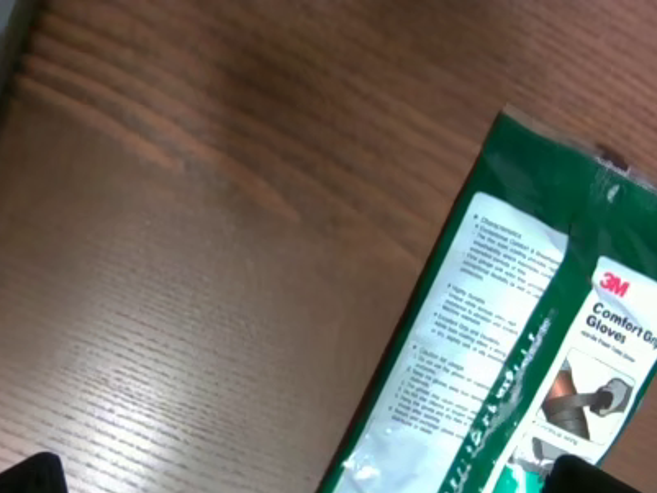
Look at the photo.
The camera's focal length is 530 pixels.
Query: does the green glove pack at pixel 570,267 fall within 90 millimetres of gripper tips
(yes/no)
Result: no
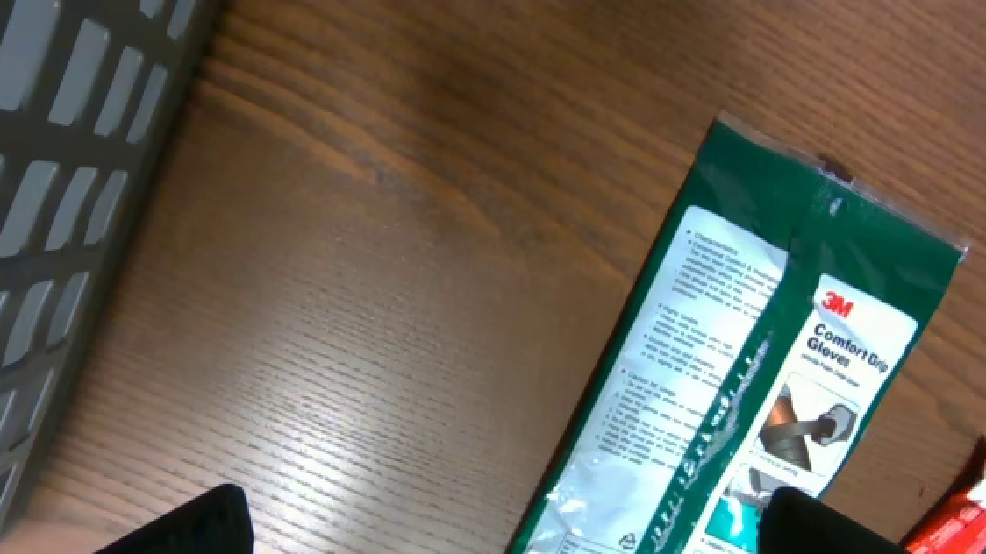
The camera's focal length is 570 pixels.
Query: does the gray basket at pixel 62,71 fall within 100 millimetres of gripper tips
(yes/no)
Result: no
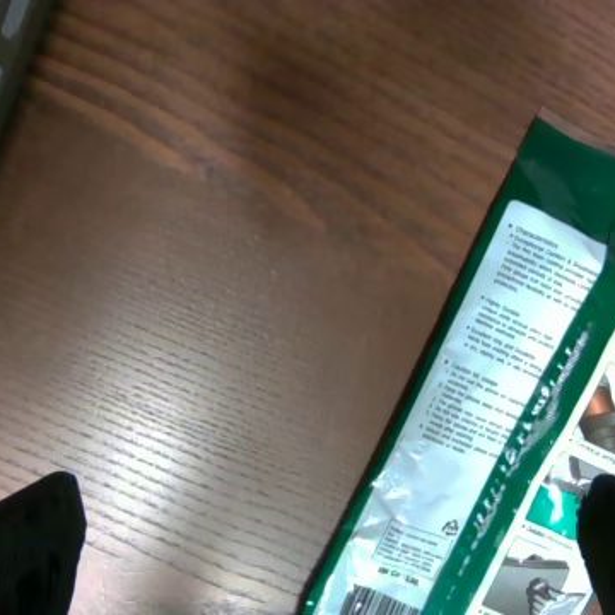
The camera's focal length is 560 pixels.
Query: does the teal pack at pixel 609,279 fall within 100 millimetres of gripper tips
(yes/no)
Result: no
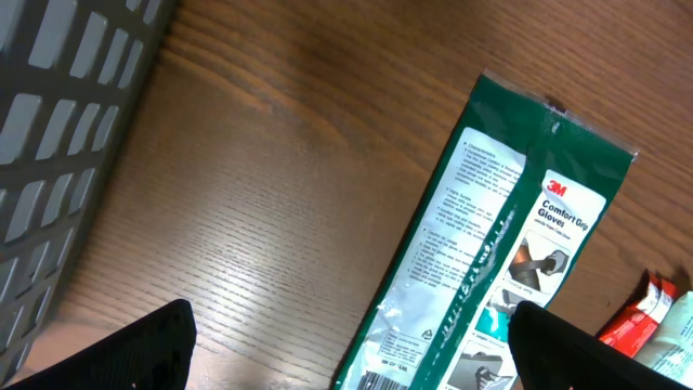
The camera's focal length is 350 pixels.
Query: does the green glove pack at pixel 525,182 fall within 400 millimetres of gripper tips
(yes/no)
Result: yes
